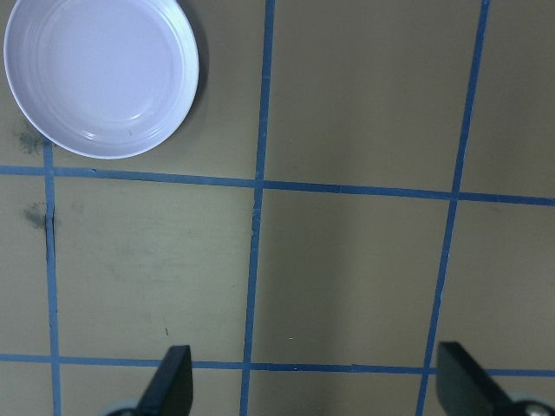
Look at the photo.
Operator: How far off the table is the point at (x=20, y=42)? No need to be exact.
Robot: 18 mm
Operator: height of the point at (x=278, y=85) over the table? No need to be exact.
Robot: 0 mm
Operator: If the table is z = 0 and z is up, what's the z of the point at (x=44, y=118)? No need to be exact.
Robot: 17 mm
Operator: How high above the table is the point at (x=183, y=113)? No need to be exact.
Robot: 20 mm
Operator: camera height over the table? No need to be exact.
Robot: 471 mm
